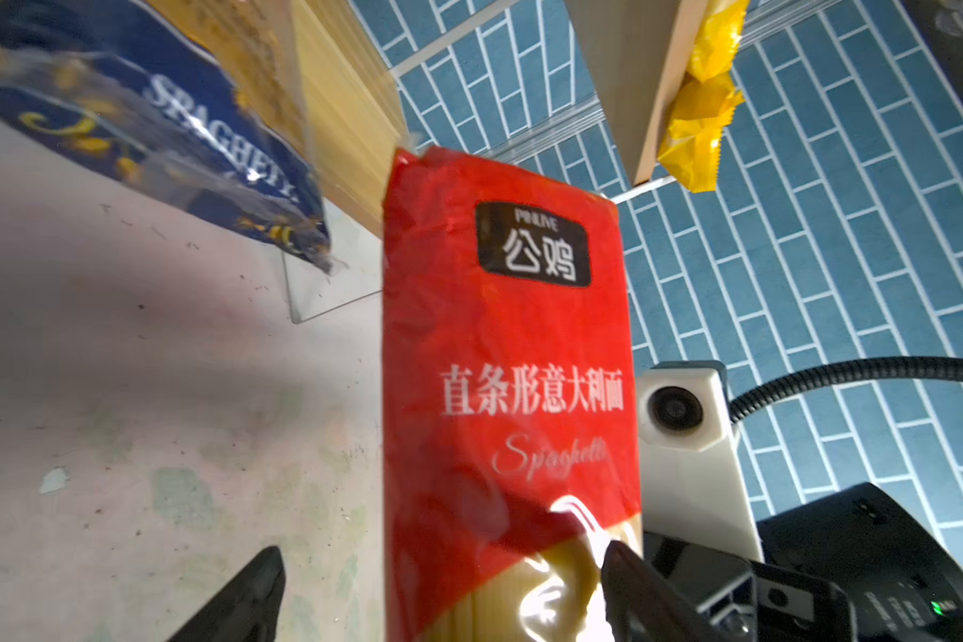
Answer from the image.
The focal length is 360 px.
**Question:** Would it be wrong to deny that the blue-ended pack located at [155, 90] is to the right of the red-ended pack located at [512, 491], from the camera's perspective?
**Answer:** no

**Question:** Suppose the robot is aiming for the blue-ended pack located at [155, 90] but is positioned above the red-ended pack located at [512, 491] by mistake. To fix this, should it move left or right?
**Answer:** left

